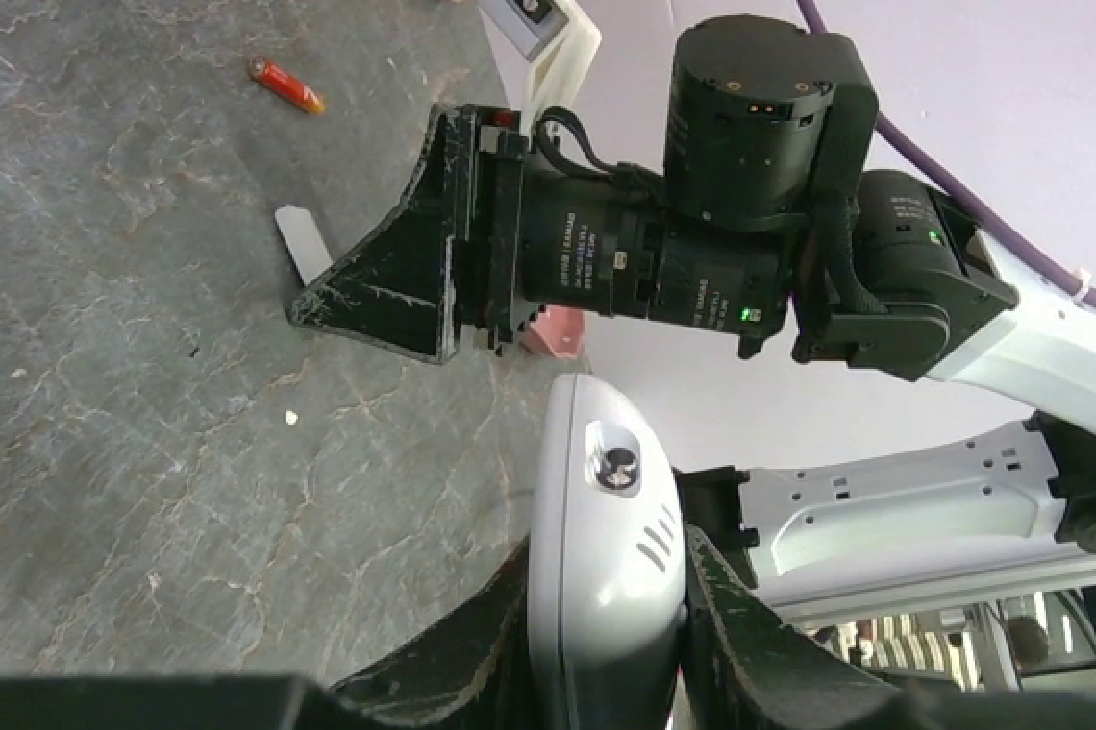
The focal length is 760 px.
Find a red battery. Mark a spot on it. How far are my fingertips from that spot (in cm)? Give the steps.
Where the fingertips would meet: at (615, 544), depth ≈ 14.9 cm
Red battery: at (262, 70), depth ≈ 34.3 cm
Ahead = object depth - fingertip depth = 34.3 - 14.9 = 19.4 cm
Right of the fingertips ≈ -16.6 cm
Down from the fingertips ≈ -19.2 cm
Distance = √(ahead² + right² + down²) = √(19.4² + (-16.6)² + (-19.2)²) = 31.9 cm
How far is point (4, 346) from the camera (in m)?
0.21
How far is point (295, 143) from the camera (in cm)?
36.6
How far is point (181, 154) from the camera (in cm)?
29.3
